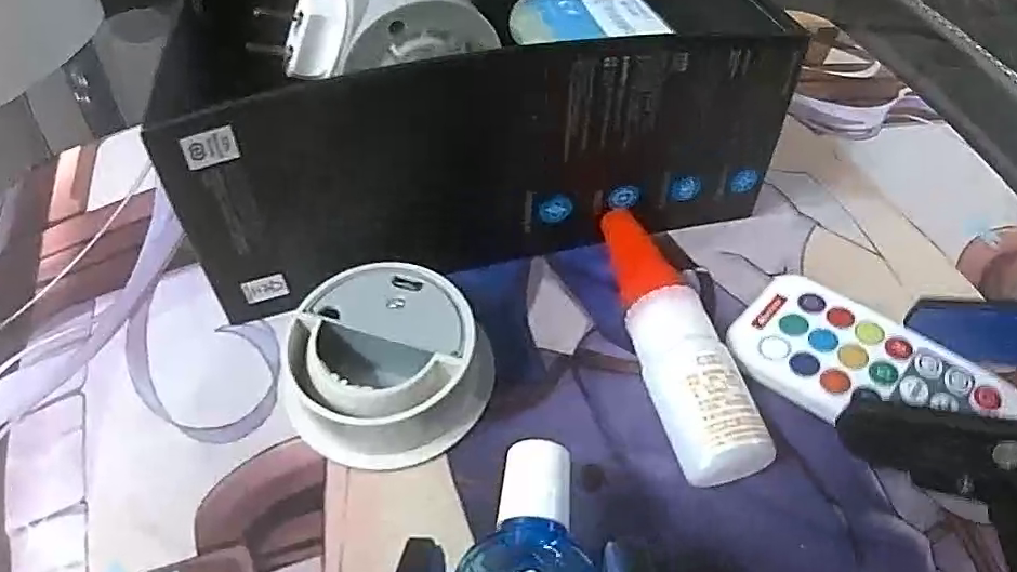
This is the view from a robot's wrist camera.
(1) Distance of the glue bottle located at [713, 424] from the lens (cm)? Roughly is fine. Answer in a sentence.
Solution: The depth of the glue bottle located at [713, 424] is 15cm.
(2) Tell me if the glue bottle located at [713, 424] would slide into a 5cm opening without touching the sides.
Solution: yes
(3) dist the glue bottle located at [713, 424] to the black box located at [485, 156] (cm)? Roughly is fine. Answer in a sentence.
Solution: Measured point to point, the glue bottle located at [713, 424] and the black box located at [485, 156] are 9cm apart.
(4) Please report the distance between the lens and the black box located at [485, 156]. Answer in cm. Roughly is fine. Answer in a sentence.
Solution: The depth of the black box located at [485, 156] is 16cm.
